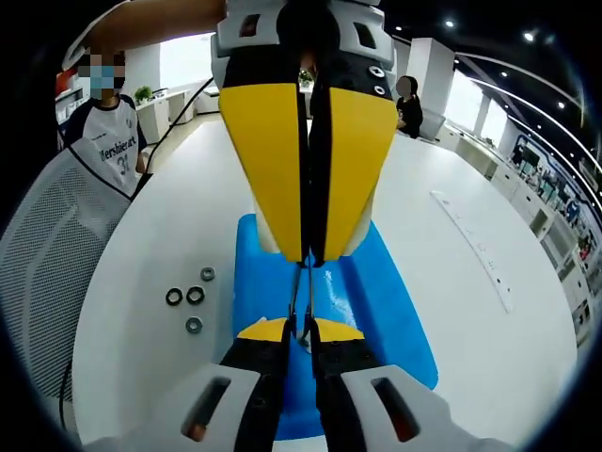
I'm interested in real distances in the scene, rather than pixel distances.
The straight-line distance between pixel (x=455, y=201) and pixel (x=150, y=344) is 567 mm.
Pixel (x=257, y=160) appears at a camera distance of 45 mm.
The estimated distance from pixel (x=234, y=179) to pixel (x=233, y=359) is 289 mm.
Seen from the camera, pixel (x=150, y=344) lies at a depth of 114 mm.
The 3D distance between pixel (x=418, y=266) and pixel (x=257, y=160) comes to 234 mm.
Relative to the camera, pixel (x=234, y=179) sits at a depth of 305 mm.
